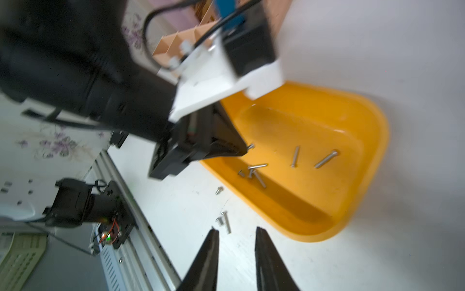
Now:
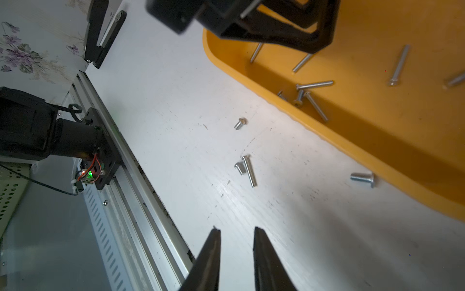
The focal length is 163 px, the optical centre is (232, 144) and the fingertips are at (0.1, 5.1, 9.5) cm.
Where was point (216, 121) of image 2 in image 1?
[204, 188]
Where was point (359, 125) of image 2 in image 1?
[280, 190]
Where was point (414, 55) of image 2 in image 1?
[301, 151]
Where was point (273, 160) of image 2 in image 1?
[239, 214]
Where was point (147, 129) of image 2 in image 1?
[156, 196]
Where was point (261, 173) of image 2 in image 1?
[233, 223]
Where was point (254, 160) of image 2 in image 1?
[229, 215]
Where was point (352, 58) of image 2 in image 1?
[275, 151]
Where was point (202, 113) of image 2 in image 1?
[195, 183]
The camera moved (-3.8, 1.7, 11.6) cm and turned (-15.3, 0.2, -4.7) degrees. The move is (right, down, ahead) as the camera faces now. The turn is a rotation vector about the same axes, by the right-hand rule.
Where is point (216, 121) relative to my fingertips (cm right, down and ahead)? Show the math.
Same point in image 1: (204, 188)
Lens distortion: small, but non-square pixels can throw off triangulation
Estimated depth ≈ 21.2 cm
Right of the camera ≈ -2.2 cm
Down from the camera ≈ -2.9 cm
Offset = (right, down, depth) - fingertips = (-2.2, -2.9, 21.2) - (0.1, 5.1, 9.5) = (-2.3, -8.0, 11.7) cm
Between the fingers? no
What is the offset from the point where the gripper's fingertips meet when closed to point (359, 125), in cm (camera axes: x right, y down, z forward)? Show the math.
Same point in image 1: (280, 190)
Lens distortion: small
Corrected for the turn = (280, 190) rotated by (15.3, -0.2, 4.7) degrees = (275, 149)
Parallax in x = 275 - 359 = -84 px
Pixels from centre = 275 - 232 = 43 px
Depth = (focal length × move right - pixels from centre × move ahead) / parallax = (163 × (-3.8) - 43 × 11.6) / (-84) = (-619.4 - 498.8) / (-84) = -1118.2 / (-84) = 13.3 cm
Right of the camera ≈ 10.3 cm
Down from the camera ≈ -1.4 cm
Offset = (right, down, depth) - fingertips = (10.3, -1.4, 13.3) - (0.1, 5.1, 9.5) = (10.2, -6.5, 3.8) cm
Between the fingers? no
